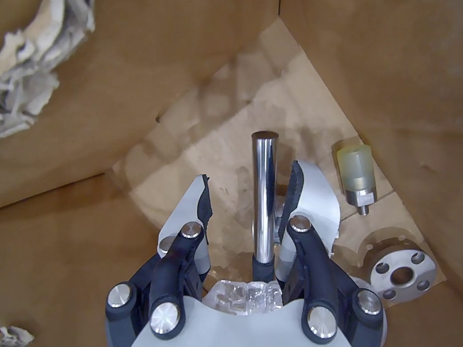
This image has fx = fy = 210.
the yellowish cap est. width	27 millimetres
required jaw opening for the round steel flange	58 millimetres
